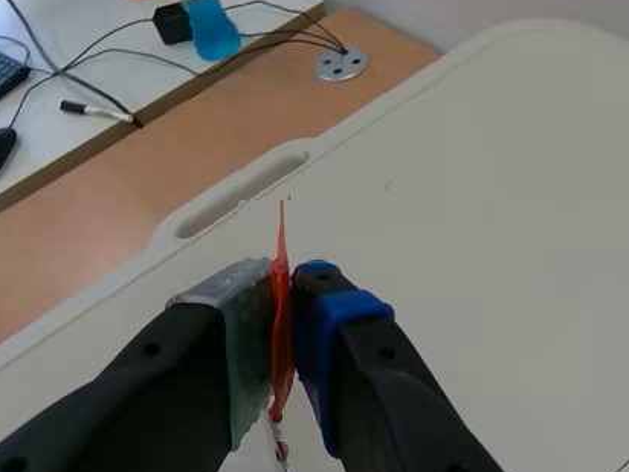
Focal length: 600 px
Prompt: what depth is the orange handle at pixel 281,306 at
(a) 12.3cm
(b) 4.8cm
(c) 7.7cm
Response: (a) 12.3cm

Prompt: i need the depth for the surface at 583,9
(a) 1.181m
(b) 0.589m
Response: (b) 0.589m

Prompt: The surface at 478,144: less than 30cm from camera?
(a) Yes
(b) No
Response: (b) No

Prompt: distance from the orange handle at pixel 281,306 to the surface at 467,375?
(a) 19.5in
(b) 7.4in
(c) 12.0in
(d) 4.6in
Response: (b) 7.4in

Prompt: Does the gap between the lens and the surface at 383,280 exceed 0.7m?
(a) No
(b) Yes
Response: (a) No

